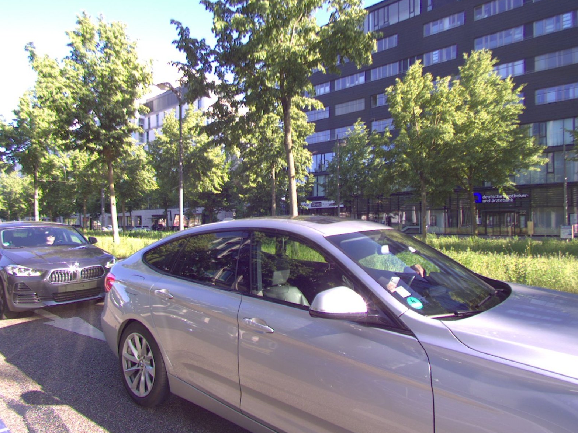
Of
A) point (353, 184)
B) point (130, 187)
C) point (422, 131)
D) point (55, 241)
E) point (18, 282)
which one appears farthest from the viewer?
point (130, 187)

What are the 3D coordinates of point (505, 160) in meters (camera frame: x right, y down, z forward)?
(14.44, -3.67, 25.79)

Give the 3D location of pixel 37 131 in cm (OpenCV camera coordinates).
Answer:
(-1506, -498, 2097)

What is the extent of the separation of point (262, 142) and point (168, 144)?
836 cm

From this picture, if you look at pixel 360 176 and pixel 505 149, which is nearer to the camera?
pixel 505 149

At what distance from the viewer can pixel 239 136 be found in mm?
10893

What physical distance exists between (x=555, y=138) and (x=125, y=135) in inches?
1537

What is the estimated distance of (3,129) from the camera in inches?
799

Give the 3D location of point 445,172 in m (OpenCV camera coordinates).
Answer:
(11.66, -3.22, 28.54)

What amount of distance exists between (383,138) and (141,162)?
69.2 feet

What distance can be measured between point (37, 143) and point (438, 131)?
854 inches

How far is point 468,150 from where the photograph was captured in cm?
1806

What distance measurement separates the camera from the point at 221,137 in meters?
11.6

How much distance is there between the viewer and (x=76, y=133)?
1559 cm

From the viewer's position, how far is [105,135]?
610 inches

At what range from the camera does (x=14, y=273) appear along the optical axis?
5312 millimetres

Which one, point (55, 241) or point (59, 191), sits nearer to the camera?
point (55, 241)

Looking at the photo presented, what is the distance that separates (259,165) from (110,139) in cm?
1178

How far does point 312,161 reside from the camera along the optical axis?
27807mm

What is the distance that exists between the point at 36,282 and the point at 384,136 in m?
17.0

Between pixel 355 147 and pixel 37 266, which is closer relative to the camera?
pixel 37 266

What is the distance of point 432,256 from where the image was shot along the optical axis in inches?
114

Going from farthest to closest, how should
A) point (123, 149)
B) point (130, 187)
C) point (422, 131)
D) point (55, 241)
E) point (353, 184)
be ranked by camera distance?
point (130, 187) → point (353, 184) → point (422, 131) → point (123, 149) → point (55, 241)
